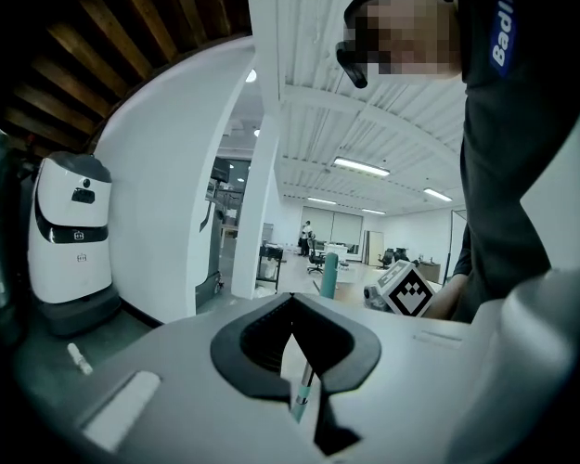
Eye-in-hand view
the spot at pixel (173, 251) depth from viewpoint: 0.64 m
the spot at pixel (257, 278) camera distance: 2.09 m
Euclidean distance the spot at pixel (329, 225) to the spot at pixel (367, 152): 3.32 m
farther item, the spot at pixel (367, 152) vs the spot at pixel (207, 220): The spot at pixel (367, 152)
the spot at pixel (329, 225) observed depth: 5.35 m
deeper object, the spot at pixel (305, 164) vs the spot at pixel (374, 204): The spot at pixel (374, 204)
